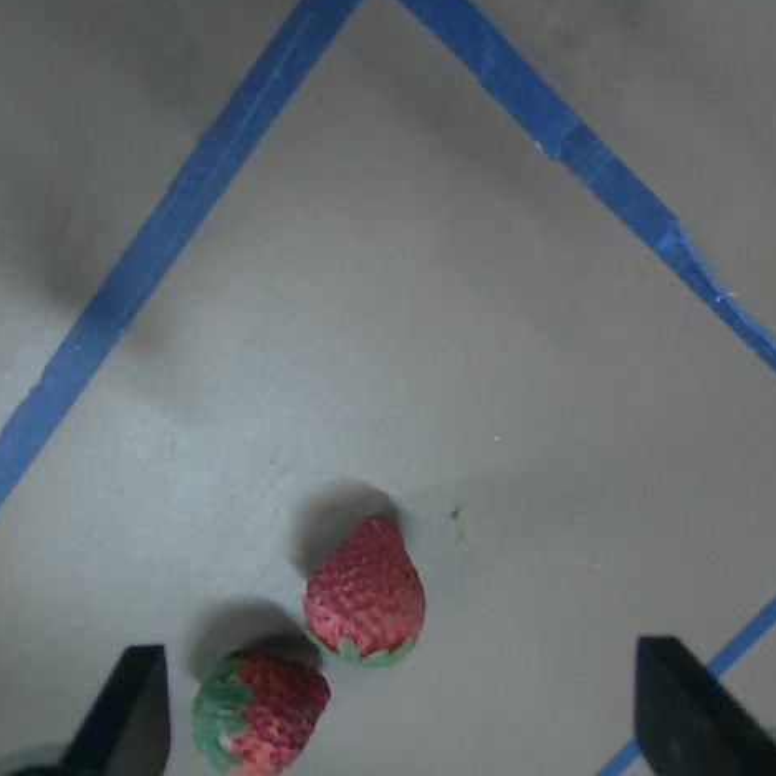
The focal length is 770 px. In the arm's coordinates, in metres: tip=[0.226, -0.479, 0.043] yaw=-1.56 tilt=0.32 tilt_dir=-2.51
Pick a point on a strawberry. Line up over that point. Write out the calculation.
Strawberry: at (363, 603)
Where the gripper would land: (357, 554)
Error right in the picture ≈ 0.000 m
Error up in the picture ≈ -0.008 m
Picture right, in the arm's axes = (cos(yaw), sin(yaw)) = (cos(-1.56), sin(-1.56)) = (0.011, -1.000)
Picture up, in the arm's axes = (-sin(yaw), cos(yaw)) = (1.000, 0.011)
Move = error right * picture right + error up * picture up = 0.000 * (0.011, -1.000) + (-0.008) * (1.000, 0.011) = (-0.008, 0.000) m
Goal = tip + move = (0.226, -0.479) + (-0.008, 0.000) = (0.218, -0.479) m
Length of the move = sqrt((-0.008)^2 + 0.000^2) = 0.008 m
Lined up before moving (within 0.02 m)? 0.008 < 0.02, so yes
